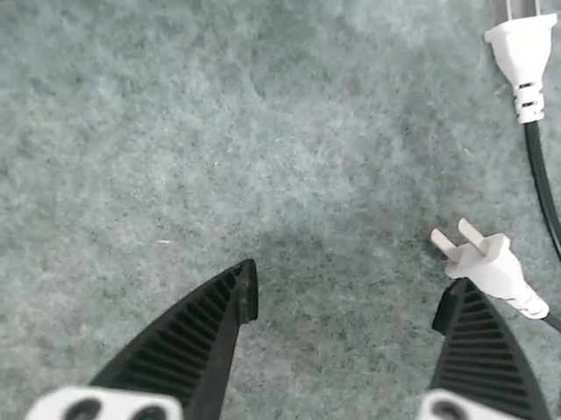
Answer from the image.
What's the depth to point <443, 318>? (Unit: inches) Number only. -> 4.5
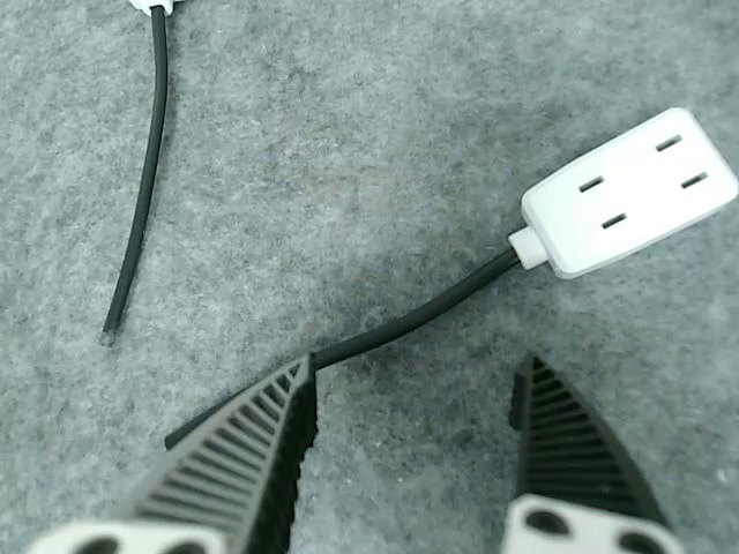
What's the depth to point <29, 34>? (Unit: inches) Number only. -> 7.0
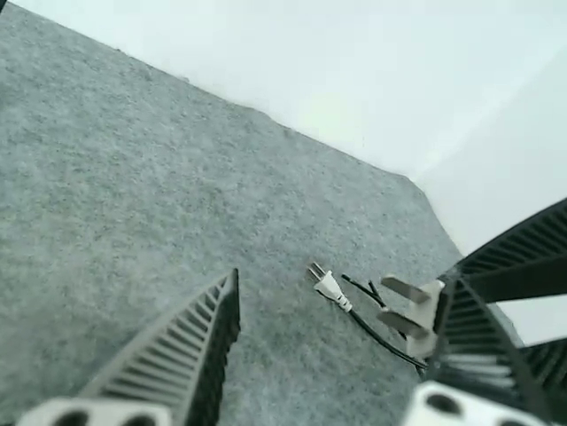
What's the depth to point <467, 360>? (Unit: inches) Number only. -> 3.6
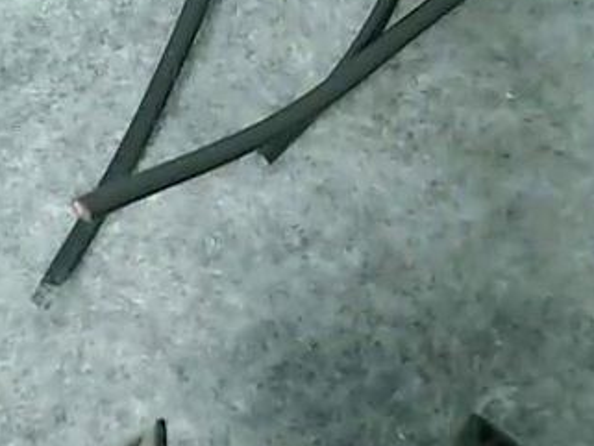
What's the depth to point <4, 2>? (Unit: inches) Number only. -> 6.4
